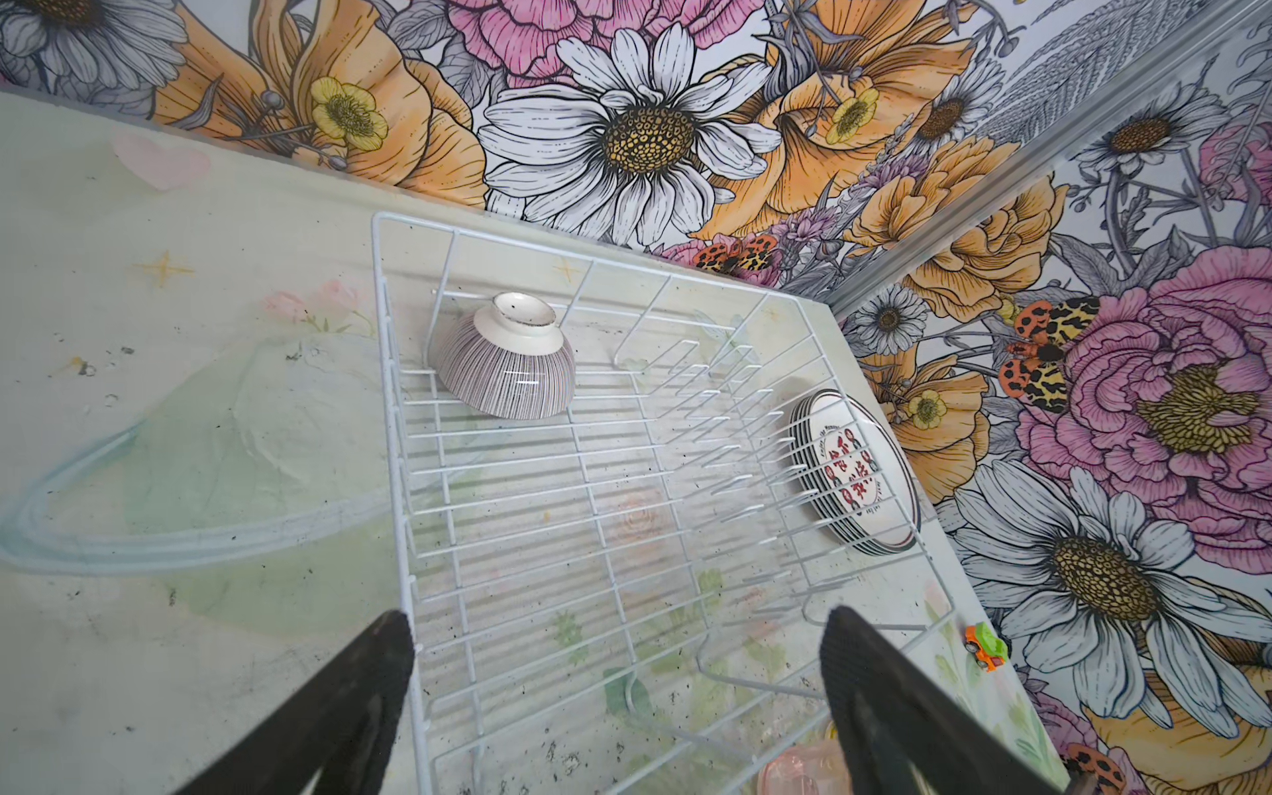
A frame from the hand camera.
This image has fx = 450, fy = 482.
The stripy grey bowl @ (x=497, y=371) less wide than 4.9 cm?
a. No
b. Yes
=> a
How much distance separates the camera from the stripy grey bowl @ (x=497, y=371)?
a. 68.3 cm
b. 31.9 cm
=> b
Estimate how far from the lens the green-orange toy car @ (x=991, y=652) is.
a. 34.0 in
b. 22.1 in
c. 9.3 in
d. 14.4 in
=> b
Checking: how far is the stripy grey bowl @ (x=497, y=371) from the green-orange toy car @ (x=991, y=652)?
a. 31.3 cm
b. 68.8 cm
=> b
